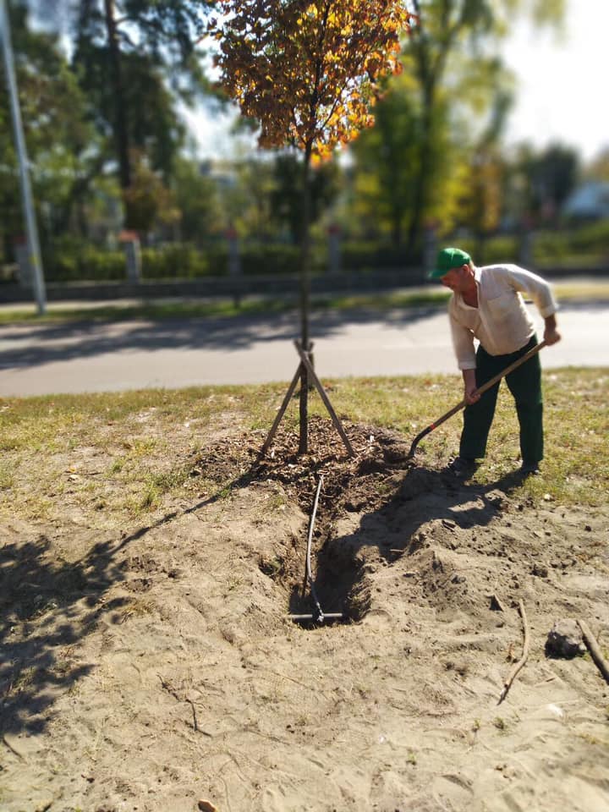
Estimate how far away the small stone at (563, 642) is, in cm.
361.5
